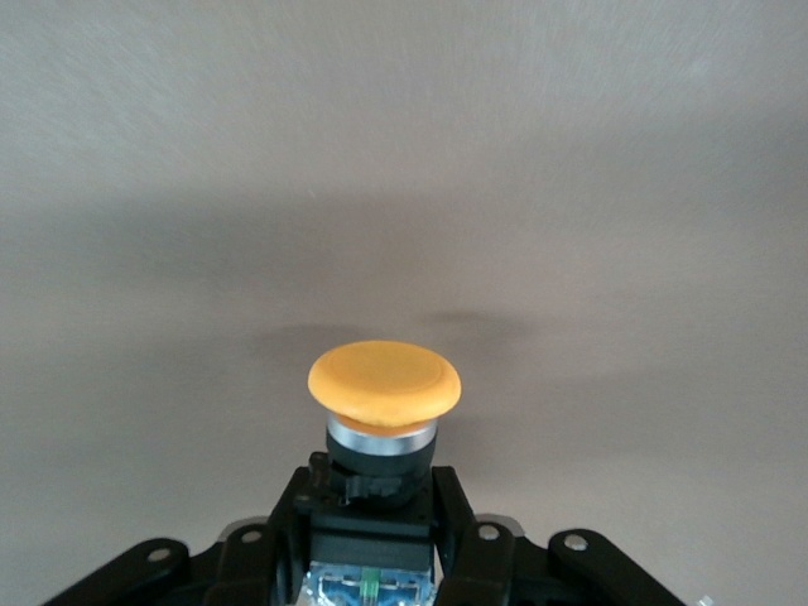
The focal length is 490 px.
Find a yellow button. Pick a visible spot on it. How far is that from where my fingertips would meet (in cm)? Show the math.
Where the fingertips would meet: pixel (377, 493), depth ≈ 16.4 cm
Yellow button: pixel (380, 384), depth ≈ 11.7 cm
Forward = object depth - fingertip depth = 11.7 - 16.4 = -4.7 cm
Right of the fingertips ≈ 0.4 cm
Down from the fingertips ≈ -4.4 cm
Straight-line distance = √(forward² + right² + down²) = √((-4.7)² + 0.4² + (-4.4)²) = 6.5 cm
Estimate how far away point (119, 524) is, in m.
0.215
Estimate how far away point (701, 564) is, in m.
0.213
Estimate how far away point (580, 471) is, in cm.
19.7
